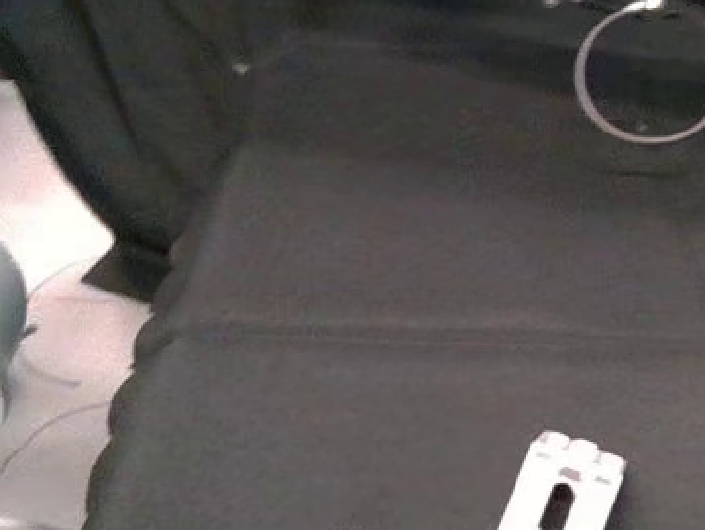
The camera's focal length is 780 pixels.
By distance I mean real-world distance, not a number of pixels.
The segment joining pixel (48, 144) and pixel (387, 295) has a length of 107.1 cm.
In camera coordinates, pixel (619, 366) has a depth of 33.2 cm.
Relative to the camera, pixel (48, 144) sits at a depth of 129.6 cm.
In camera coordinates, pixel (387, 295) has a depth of 36.5 cm.
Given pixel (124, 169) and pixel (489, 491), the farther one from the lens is pixel (124, 169).
